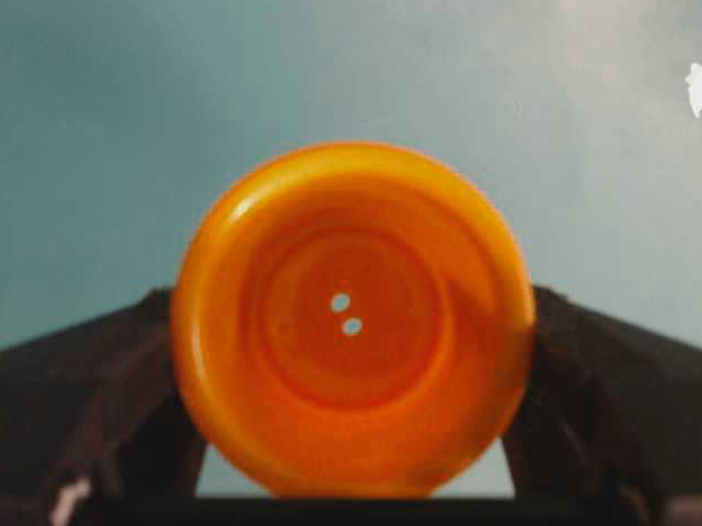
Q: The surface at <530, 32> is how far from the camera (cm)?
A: 35.9 centimetres
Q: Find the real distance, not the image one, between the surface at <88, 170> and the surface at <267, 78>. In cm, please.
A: 9.6 centimetres
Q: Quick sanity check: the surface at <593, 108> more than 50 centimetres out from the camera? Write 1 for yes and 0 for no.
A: 0
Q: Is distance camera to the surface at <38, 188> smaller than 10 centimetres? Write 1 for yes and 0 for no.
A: 0
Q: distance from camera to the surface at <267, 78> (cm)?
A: 34.6 centimetres
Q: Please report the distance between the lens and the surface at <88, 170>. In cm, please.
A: 33.6 centimetres
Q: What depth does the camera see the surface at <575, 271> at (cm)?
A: 35.7 centimetres
